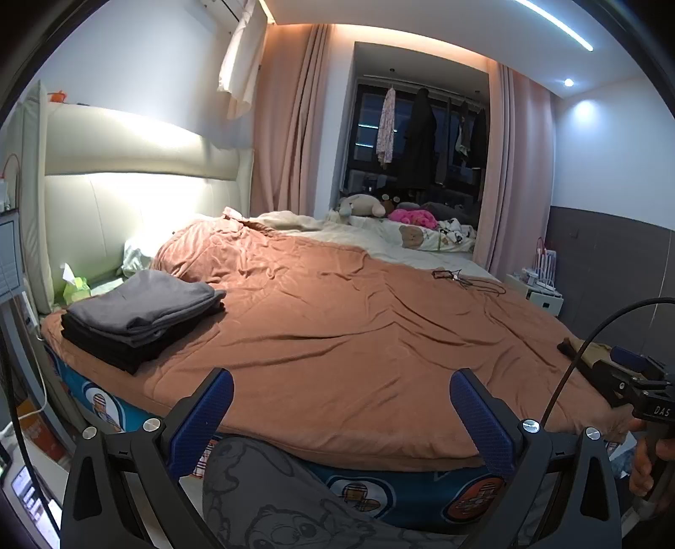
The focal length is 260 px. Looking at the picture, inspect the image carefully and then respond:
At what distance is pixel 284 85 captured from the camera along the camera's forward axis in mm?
1505

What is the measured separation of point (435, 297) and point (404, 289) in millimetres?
121

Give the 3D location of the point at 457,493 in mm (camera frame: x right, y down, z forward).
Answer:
(215, 363, 327)

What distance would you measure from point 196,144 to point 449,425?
63.01 inches

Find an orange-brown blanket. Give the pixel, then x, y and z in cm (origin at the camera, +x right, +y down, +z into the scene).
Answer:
[359,330], at (4.9, 9.2, 62.7)

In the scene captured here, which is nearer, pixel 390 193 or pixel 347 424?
pixel 347 424

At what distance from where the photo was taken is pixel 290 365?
1.481 ft

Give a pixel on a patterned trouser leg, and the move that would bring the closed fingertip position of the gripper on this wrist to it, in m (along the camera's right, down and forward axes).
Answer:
(274, 498), offset (-0.071, 0.193, 0.084)

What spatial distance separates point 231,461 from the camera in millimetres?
253

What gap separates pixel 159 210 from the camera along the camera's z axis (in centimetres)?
89.3

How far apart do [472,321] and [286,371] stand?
62.9cm

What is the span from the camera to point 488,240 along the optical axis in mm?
1737

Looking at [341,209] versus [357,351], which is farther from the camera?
[341,209]

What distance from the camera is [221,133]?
4.671 feet

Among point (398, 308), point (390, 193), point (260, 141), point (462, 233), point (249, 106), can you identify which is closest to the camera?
point (398, 308)

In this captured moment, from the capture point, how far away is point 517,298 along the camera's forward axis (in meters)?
1.00

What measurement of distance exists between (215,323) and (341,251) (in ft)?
2.64

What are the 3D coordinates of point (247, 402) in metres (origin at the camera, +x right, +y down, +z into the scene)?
(-0.135, 0.162, 0.341)

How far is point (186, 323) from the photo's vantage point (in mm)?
494
